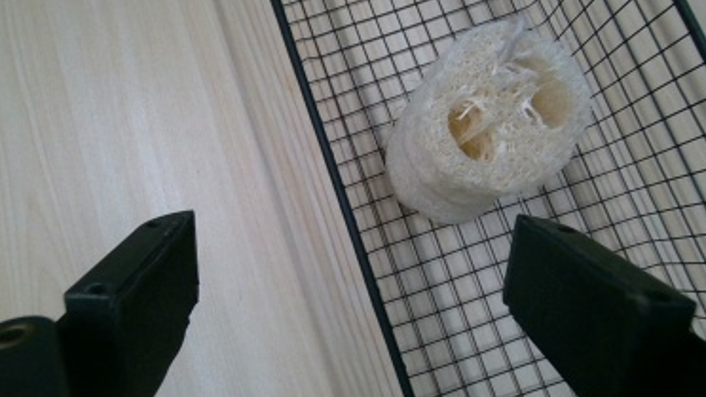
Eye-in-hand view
To centre the pale round loofah sponge @ (x=494, y=120) in the photo, should the camera be panned right or left? Right
If a hook dragged the pale round loofah sponge @ (x=494, y=120) horizontally until it lined up with the picture's centre, would it move left or right? Left
